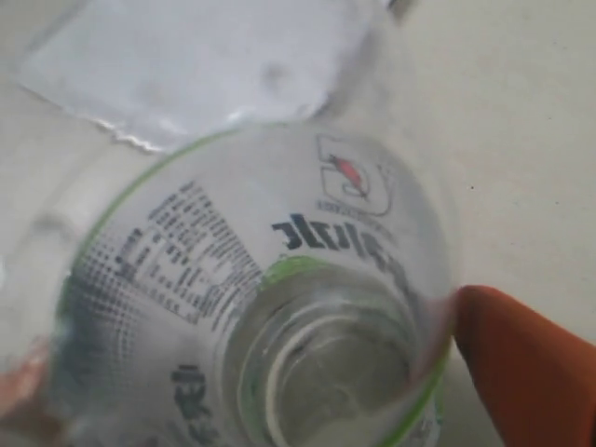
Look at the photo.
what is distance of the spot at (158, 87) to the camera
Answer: 0.292 m
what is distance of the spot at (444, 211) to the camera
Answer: 0.217 m
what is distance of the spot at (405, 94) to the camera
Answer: 0.249 m
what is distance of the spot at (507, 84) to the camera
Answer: 0.236 m
